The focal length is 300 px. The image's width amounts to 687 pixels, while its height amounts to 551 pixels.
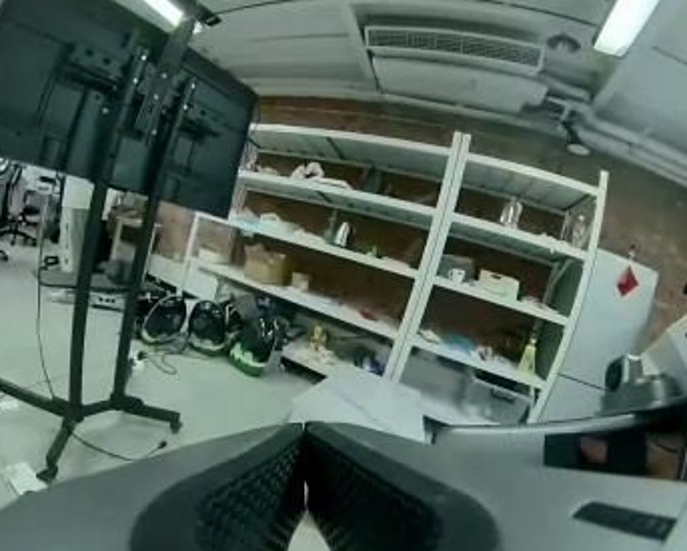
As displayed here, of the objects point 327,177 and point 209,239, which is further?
point 209,239

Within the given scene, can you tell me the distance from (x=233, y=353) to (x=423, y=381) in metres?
1.55

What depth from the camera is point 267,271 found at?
7.430 ft

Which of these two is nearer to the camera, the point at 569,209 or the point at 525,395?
the point at 525,395

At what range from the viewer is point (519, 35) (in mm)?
1793

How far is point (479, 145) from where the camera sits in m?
2.54

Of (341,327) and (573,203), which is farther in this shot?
(341,327)

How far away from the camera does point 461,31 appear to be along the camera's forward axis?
72.00 inches

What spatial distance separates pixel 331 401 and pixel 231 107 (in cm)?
143.0

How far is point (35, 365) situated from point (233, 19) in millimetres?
3213

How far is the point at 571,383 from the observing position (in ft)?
5.69

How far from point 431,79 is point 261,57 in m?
1.93

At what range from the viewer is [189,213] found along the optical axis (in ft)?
11.11

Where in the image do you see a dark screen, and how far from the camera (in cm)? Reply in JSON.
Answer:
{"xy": [83, 77], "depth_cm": 70.9}

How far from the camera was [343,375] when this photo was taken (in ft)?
5.53

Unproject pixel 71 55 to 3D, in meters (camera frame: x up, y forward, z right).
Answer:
(0.723, 0.612, -0.834)

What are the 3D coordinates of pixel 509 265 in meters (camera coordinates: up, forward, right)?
(0.087, 2.456, 1.398)

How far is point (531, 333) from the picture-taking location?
2.35 metres

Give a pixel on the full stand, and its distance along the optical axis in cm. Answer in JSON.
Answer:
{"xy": [81, 317], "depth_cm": 83.2}
